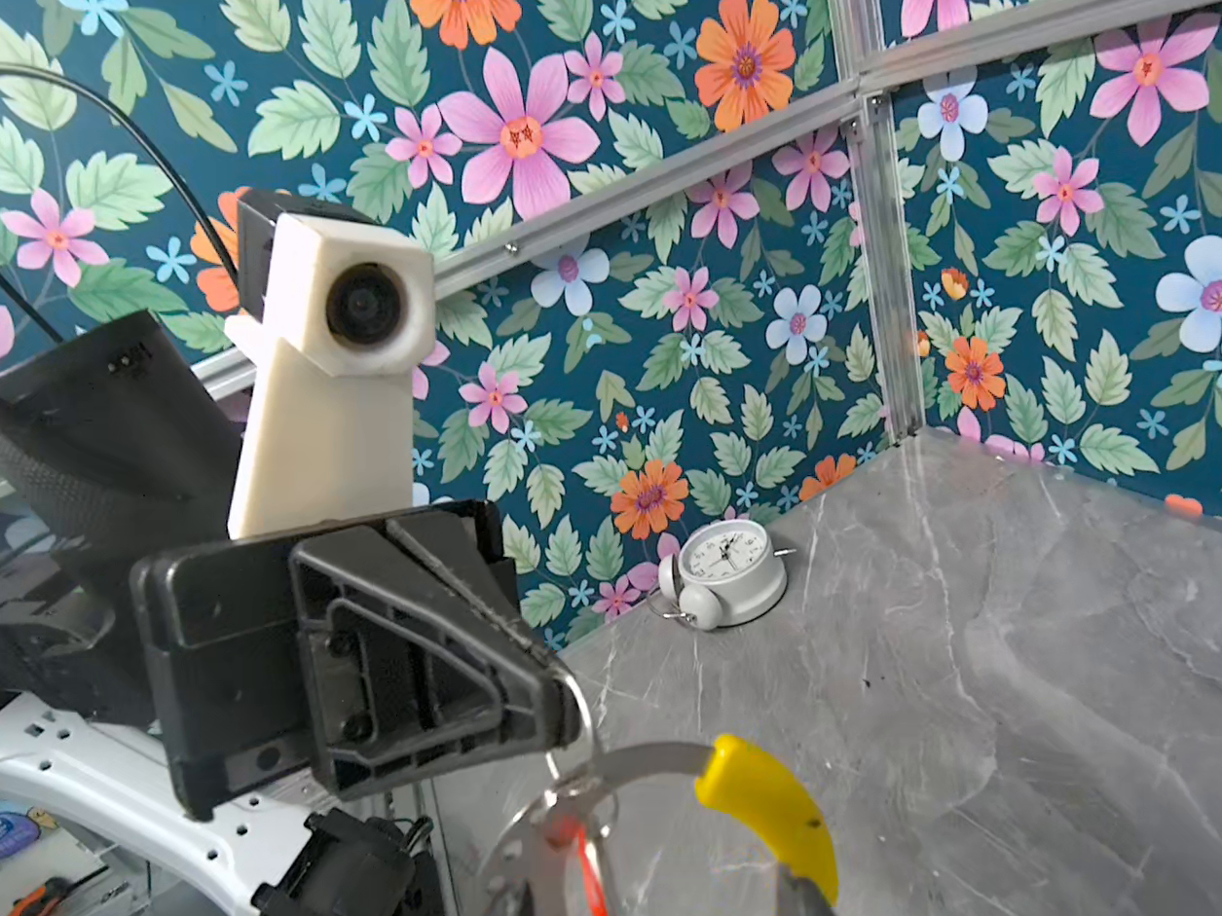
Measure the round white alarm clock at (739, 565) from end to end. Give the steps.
Real size ≈ 11.8 cm
Endpoints: (677, 607), (773, 543)
Size in the image = √((773 − 677)² + (607 − 543)²) = 115 px
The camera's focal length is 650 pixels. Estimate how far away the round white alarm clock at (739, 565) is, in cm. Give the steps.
Depth = focal length × real size / size in the image = 650 × 11.8 / 115 = 66.7 cm
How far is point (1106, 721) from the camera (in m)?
0.474
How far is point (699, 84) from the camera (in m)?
0.679
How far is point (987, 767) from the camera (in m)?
0.477
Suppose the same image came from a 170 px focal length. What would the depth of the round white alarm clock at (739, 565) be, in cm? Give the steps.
Depth = focal length × real size / size in the image = 170 × 11.8 / 115 = 17.4 cm
